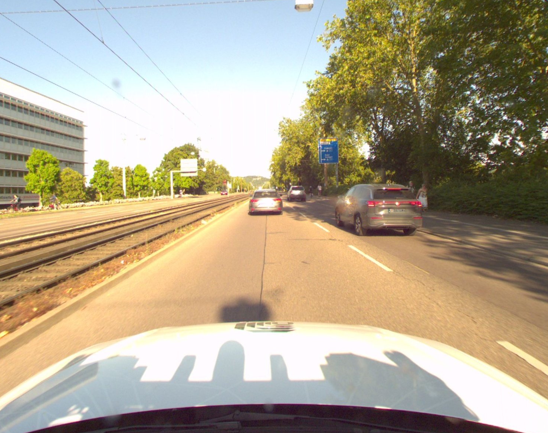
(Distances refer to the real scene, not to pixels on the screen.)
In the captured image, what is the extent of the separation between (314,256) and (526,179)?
12.4m

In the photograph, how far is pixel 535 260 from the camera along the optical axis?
7651 millimetres

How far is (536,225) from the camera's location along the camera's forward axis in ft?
41.0

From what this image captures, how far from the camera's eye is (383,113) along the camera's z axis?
3270cm

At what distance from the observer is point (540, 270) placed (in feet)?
22.3

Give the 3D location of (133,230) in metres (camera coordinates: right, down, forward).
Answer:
(-5.47, 0.52, 13.83)

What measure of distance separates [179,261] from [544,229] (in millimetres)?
10967

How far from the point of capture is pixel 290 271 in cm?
654

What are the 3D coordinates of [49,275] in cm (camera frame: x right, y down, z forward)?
(-462, 119, 733)

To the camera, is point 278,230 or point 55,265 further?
point 278,230

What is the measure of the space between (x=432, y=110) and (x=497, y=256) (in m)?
19.8

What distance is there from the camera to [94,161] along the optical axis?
51.8 metres

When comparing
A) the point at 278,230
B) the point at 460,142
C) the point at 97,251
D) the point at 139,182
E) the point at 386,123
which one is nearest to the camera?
the point at 97,251

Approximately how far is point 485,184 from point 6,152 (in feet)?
272

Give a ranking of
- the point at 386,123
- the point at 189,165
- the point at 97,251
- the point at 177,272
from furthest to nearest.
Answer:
the point at 189,165 → the point at 386,123 → the point at 97,251 → the point at 177,272

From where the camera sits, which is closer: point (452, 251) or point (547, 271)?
point (547, 271)

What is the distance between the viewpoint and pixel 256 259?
7744mm

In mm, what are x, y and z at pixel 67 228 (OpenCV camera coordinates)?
(-9794, 527, 16763)

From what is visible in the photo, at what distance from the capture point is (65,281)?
244 inches

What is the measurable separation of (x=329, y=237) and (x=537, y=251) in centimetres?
499

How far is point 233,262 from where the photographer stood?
744 cm

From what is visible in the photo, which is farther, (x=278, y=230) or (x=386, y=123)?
(x=386, y=123)

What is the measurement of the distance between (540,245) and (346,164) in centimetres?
5993
